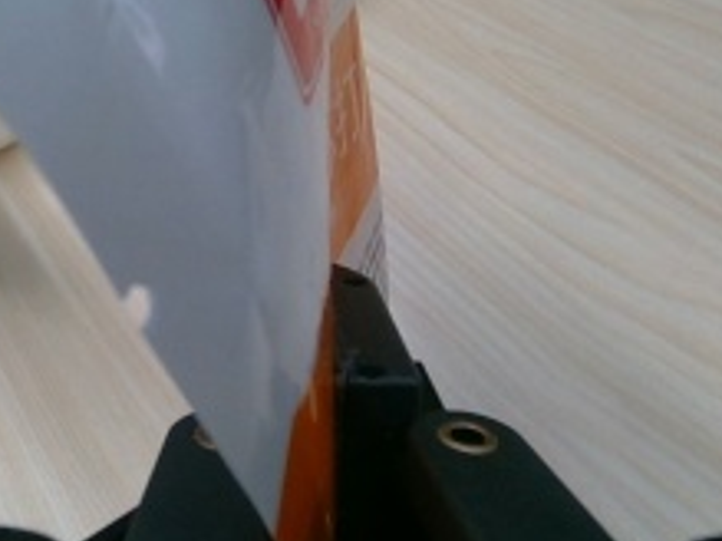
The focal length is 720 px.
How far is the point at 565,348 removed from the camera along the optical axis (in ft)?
0.874

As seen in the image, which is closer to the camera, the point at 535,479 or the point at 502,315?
the point at 535,479

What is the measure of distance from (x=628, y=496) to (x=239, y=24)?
0.216 metres

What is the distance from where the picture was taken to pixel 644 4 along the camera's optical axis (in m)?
0.381

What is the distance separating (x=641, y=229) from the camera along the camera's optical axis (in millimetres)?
297

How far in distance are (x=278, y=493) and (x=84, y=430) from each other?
0.210m

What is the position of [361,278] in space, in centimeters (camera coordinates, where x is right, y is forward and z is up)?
(0.0, 10.0, -0.1)

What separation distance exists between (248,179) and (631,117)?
305 mm

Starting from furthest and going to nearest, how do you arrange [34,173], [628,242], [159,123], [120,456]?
[34,173]
[628,242]
[120,456]
[159,123]

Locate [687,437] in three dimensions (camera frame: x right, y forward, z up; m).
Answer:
(0.100, 0.247, -0.052)

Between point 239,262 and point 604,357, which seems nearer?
point 239,262

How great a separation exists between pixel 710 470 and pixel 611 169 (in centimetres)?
12.7

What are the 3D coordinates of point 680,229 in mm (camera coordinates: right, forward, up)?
(118, 296, 16)

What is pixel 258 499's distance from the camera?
0.200ft

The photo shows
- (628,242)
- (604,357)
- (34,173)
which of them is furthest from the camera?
(34,173)

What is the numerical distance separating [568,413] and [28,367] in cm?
19.7

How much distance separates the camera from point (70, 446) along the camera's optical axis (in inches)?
9.62

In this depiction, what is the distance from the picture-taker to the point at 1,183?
0.324m

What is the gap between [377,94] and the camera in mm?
350

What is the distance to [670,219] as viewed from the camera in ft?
0.981

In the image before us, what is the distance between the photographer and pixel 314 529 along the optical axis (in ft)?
0.238

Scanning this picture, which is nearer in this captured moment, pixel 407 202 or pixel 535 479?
pixel 535 479
